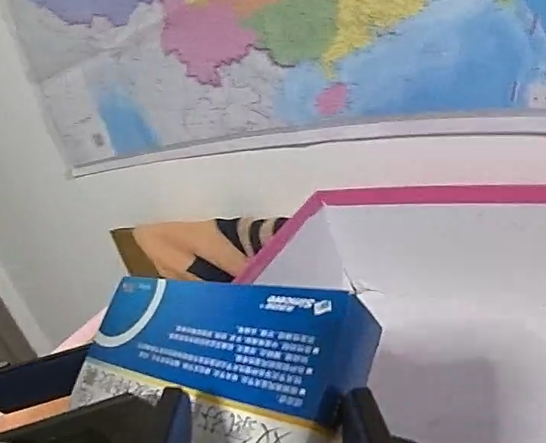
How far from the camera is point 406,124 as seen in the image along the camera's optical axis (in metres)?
0.38

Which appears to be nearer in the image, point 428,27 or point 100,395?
point 100,395

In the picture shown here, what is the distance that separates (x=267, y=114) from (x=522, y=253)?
268 mm

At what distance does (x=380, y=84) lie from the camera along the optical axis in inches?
14.66

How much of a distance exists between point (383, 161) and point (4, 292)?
1332 mm

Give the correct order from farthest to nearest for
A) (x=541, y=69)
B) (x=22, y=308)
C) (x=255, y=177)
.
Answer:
1. (x=22, y=308)
2. (x=255, y=177)
3. (x=541, y=69)

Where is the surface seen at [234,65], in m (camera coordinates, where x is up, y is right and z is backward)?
(0.156, -0.037, -0.448)

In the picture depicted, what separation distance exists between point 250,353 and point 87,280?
87.9 cm

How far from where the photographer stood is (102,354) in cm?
16.4

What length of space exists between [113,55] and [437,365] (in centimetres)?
49.7

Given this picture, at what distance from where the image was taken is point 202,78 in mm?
478

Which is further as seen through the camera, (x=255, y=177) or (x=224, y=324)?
(x=255, y=177)

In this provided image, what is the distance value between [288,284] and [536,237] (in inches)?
7.36

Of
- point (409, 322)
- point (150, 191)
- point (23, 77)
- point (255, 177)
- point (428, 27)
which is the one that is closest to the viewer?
point (428, 27)

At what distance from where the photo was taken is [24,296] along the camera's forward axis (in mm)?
1282

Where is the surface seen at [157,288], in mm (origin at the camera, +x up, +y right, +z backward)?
(-24, -43, -169)

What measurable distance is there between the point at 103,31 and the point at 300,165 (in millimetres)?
306

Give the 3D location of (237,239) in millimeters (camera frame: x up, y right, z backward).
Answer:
(-19, -38, -499)

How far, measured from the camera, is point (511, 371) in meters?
0.28

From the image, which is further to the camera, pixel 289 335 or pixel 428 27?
pixel 428 27

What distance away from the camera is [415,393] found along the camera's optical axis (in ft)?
0.98

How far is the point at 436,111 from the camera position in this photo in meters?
0.35

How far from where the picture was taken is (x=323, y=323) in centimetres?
12.8
